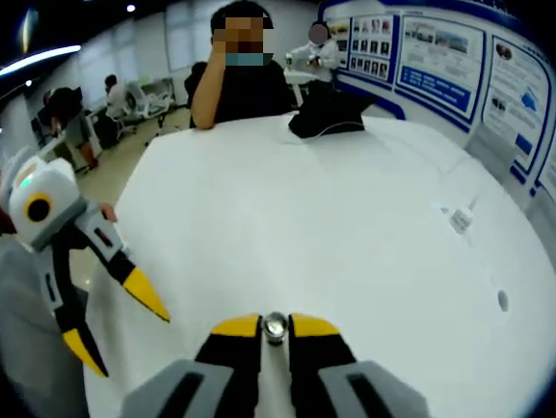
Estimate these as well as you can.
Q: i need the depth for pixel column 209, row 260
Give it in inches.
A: Close to 8.6 inches.
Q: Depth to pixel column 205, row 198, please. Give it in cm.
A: Somewhere near 29.7 centimeters.
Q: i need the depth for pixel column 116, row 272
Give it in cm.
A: 11.0 centimeters.
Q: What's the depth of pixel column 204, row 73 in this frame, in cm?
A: About 44.4 centimeters from the camera.
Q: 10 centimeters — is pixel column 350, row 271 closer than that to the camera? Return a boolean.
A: false
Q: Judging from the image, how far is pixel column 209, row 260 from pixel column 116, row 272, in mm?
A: They're about 117 millimeters apart.
